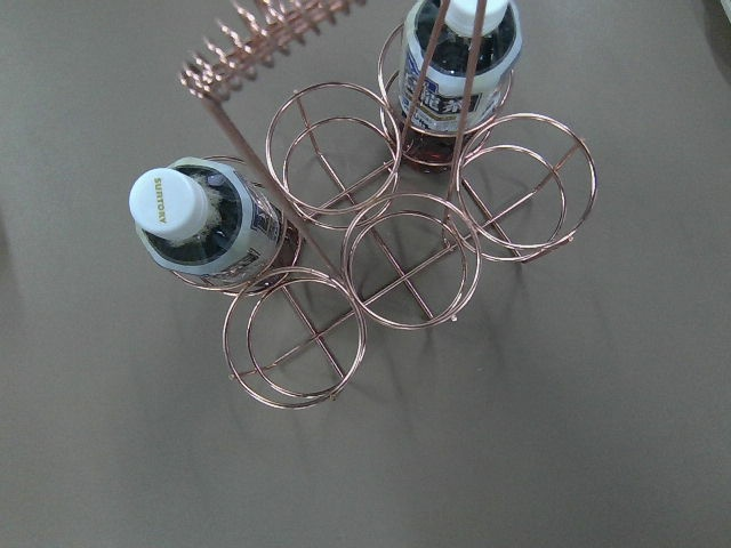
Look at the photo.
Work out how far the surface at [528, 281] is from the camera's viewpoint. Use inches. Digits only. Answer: 17.3
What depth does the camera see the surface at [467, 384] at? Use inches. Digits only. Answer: 17.0
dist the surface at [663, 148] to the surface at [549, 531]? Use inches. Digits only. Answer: 12.9
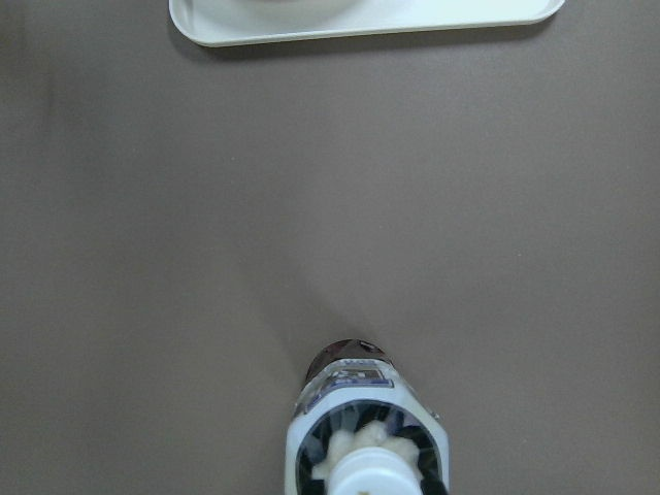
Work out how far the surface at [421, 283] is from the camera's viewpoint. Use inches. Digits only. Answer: 13.8
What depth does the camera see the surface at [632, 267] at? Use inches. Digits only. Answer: 13.7
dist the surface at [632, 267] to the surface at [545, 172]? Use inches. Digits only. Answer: 3.7
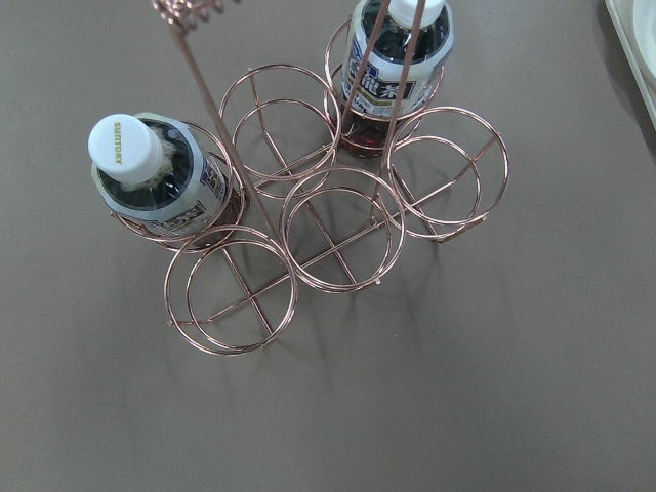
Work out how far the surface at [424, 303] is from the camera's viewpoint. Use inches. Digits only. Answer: 17.2
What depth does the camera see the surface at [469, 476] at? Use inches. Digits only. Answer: 16.4
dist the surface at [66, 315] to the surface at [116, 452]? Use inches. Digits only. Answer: 5.0
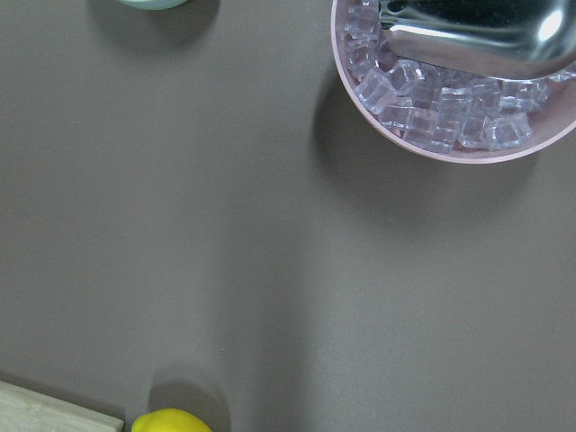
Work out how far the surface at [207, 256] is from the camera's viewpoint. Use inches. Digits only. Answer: 15.8
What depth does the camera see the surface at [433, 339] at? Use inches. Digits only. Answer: 15.0
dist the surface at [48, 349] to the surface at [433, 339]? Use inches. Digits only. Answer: 14.8
